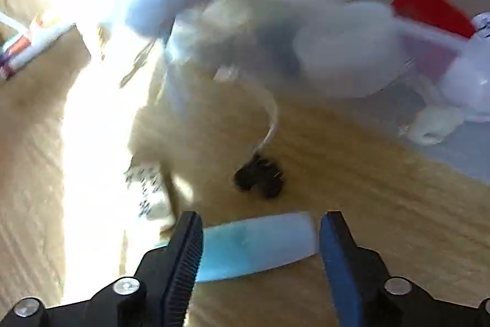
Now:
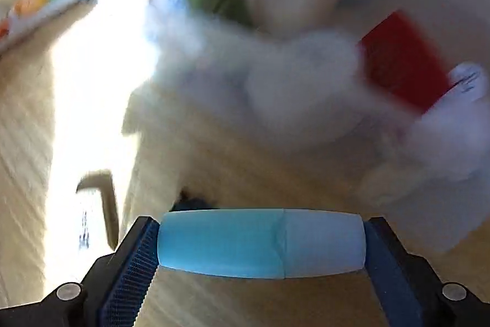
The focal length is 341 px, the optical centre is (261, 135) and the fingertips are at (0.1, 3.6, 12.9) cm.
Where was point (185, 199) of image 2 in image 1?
[247, 159]
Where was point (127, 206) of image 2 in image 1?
[186, 174]
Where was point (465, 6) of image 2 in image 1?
out of view
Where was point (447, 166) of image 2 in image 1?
[481, 105]
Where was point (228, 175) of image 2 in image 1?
[283, 135]
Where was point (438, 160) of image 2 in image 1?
[474, 100]
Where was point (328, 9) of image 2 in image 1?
out of view
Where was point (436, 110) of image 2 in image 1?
[465, 55]
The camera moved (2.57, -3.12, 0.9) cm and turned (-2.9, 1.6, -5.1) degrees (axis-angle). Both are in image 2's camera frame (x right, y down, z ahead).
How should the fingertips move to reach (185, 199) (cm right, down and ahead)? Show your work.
In image 1: (247, 159)
Lens distortion: small
Corrected for the turn = (247, 159) rotated by (2.9, -1.6, 5.1) degrees = (236, 140)
Parallax in y = 140 - 199 = -59 px
Pixels from centre = 140 - 135 = 5 px
Depth = (focal length × move down - pixels from centre × move ahead) / parallax = (341 × (-3.12) - 5 × 0.9) / (-59) = (-1063.92 - 4.5) / (-59) = -1068.42 / (-59) = 18.1 cm
Right of the camera ≈ -4.1 cm
Down from the camera ≈ 3.5 cm
Offset = (right, down, depth) - fingertips = (-4.1, 3.5, 18.1) - (0.1, 3.6, 12.9) = (-4.2, -0.1, 5.2) cm
Between the fingers? no
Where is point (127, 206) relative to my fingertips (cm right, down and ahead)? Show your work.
In image 1: (186, 174)
Lens distortion: too large to triangulate
Depth ≈ 17.4 cm
Right of the camera ≈ -7.3 cm
Down from the camera ≈ 3.9 cm
Offset = (right, down, depth) - fingertips = (-7.3, 3.9, 17.4) - (0.1, 3.6, 12.9) = (-7.4, 0.3, 4.5) cm
Between the fingers? no
